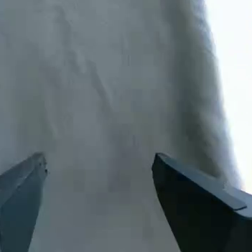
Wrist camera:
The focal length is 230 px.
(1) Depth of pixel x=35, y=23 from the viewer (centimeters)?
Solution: ~11.5cm
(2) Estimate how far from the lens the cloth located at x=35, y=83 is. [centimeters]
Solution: ~11.4cm
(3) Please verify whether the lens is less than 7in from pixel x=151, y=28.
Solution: yes
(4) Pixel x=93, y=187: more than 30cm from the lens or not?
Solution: no
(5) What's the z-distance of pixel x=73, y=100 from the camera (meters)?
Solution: ~0.120m
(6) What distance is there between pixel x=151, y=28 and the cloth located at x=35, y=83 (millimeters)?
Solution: ~71mm
